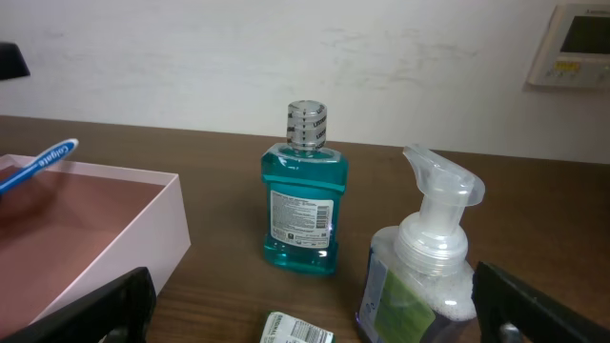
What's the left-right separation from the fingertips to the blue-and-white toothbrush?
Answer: Taken left-right from the claw, the blue-and-white toothbrush is located 22.5 centimetres to the left.
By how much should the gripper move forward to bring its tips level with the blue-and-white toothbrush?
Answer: Measured along the approach axis, the fingertips are short of the blue-and-white toothbrush by 19.2 centimetres.
